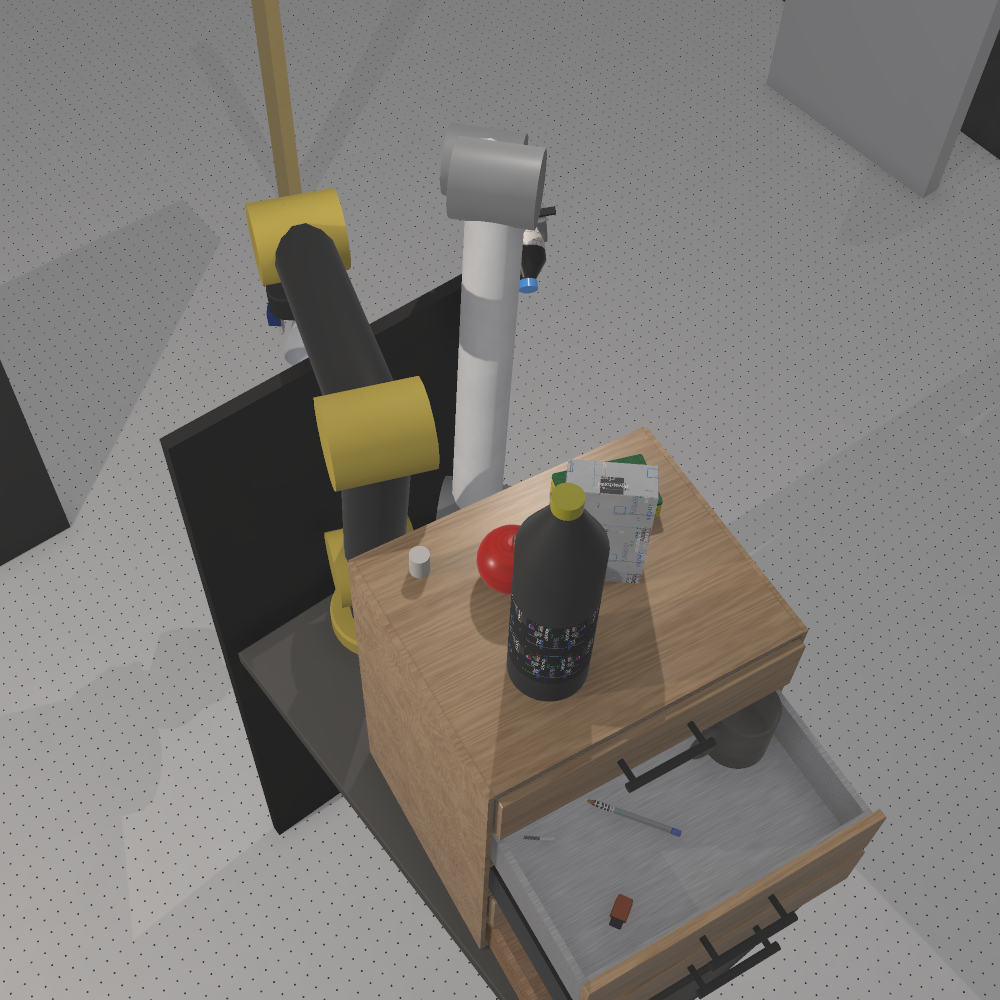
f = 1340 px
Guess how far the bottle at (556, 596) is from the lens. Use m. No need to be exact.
approximately 1.2 m
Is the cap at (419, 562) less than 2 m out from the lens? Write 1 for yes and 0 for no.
1
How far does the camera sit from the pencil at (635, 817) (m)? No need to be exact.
approximately 1.5 m
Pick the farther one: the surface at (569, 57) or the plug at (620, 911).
the surface at (569, 57)
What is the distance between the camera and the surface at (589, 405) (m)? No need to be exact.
approximately 3.3 m
